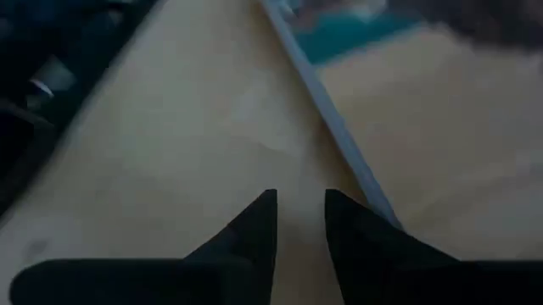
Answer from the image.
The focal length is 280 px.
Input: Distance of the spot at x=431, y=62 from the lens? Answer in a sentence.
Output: The photo places the spot at x=431, y=62 at a depth of 13.2 cm.
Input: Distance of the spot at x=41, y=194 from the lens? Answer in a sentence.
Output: The photo places the spot at x=41, y=194 at a depth of 13.2 cm.
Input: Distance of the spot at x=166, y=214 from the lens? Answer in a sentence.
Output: The photo places the spot at x=166, y=214 at a depth of 12.2 cm.
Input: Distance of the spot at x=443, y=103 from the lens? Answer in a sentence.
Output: The photo places the spot at x=443, y=103 at a depth of 12.4 cm.
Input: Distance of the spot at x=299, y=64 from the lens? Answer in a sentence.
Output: The photo places the spot at x=299, y=64 at a depth of 13.7 cm.
